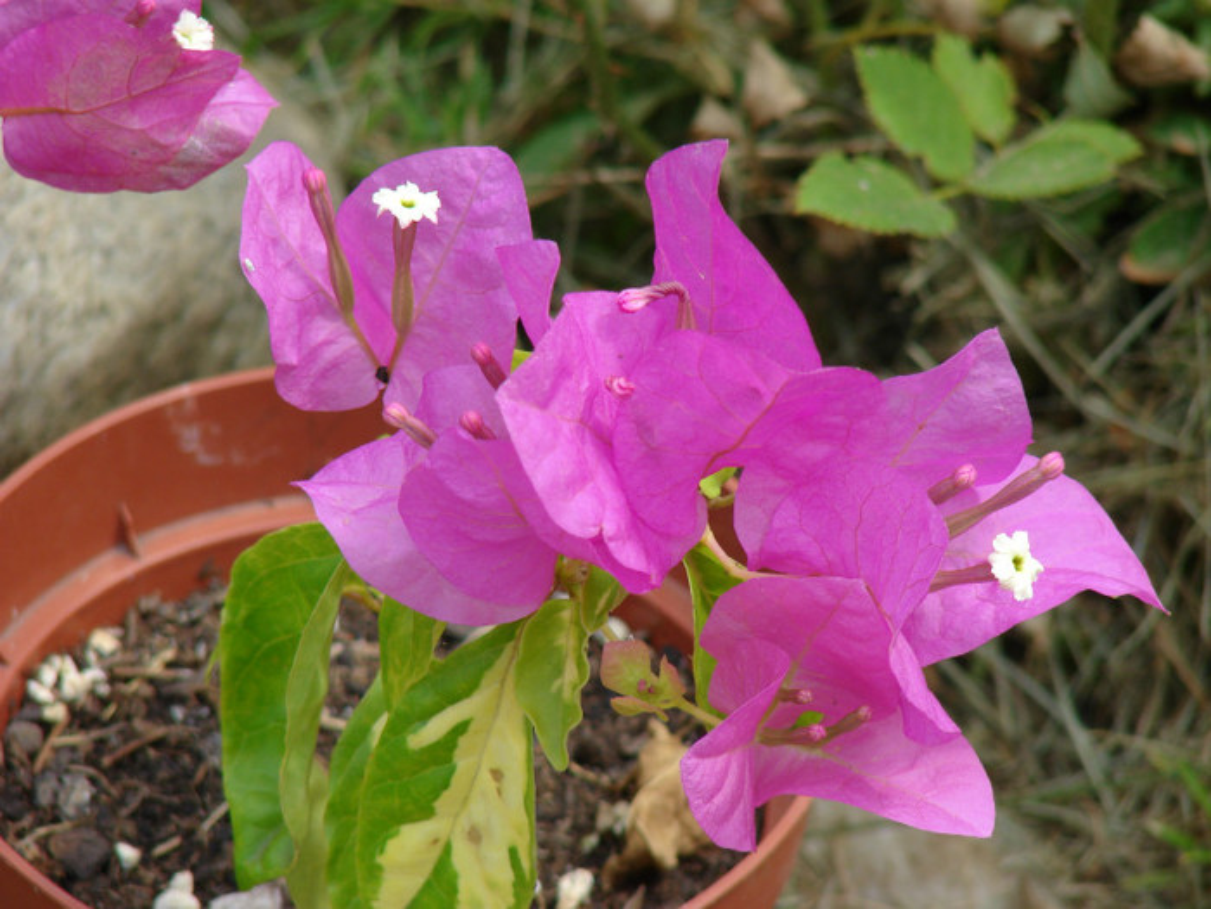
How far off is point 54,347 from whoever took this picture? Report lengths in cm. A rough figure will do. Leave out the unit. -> 45
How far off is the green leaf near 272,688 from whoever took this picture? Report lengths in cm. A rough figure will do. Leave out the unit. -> 33
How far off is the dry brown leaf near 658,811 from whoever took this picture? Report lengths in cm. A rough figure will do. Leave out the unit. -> 37
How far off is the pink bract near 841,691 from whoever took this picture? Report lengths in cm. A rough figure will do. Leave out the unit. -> 29
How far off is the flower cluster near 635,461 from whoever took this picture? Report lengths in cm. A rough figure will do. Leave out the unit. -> 27
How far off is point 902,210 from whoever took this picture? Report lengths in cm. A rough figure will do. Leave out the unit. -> 48
